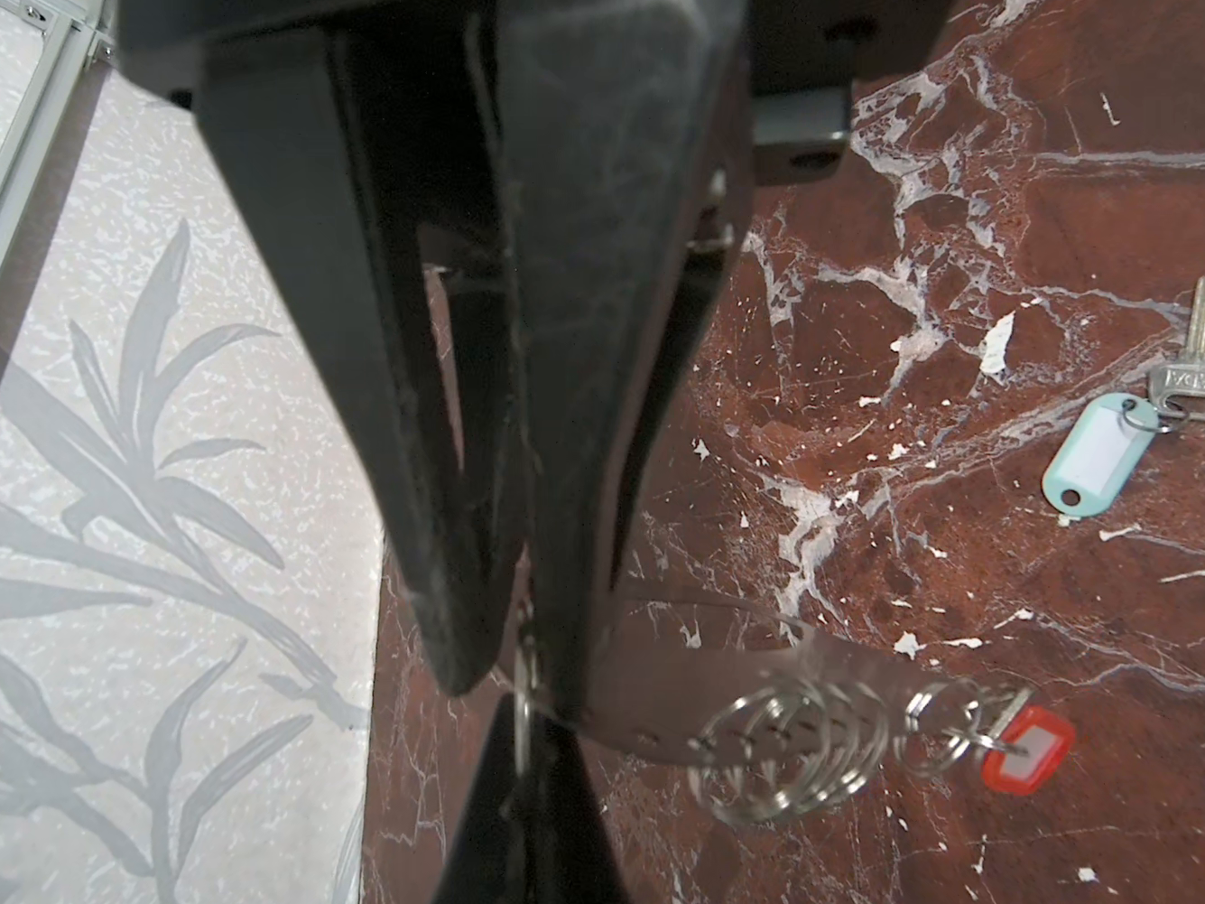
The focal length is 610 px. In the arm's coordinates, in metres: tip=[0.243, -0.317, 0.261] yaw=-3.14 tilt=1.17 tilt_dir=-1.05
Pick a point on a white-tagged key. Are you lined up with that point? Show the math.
White-tagged key: at (1190, 384)
Where the gripper would land if lowered straight down: (1009, 710)
Gap right in the picture ≈ 0.088 m
Gap up in the picture ≈ 0.101 m
Picture right, in the arm's axes = (cos(yaw), sin(yaw)) = (cos(-3.14), sin(-3.14)) = (-1.000, -0.002)
Picture up, in the arm's axes = (-sin(yaw), cos(yaw)) = (0.002, -1.000)
Move = gap right · picture right + gap up · picture up = 0.088 · (-1.000, -0.002) + 0.101 · (0.002, -1.000) = (-0.088, -0.101) m
Goal = tip + move = (0.243, -0.317) + (-0.088, -0.101) = (0.155, -0.418) m
Length of the move = √((-0.088)² + (-0.101)²) = 0.134 m
Lined up (within 0.02 m)? 0.134 ≥ 0.02, so no
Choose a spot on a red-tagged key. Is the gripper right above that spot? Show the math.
Red-tagged key: at (1039, 733)
Where the gripper would land if lowered straight down: (1009, 710)
Gap right in the picture ≈ 0.009 m
Gap up in the picture ≈ -0.007 m
Picture right, in the arm's axes = (cos(yaw), sin(yaw)) = (cos(-3.14), sin(-3.14)) = (-1.000, -0.002)
Picture up, in the arm's axes = (-sin(yaw), cos(yaw)) = (0.002, -1.000)
Move = gap right · picture right + gap up · picture up = 0.009 · (-1.000, -0.002) + (-0.007) · (0.002, -1.000) = (-0.009, 0.007) m
Goal = tip + move = (0.243, -0.317) + (-0.009, 0.007) = (0.234, -0.310) m
Length of the move = √((-0.009)² + 0.007²) = 0.011 m
Lined up (within 0.02 m)? 0.011 < 0.02, so yes
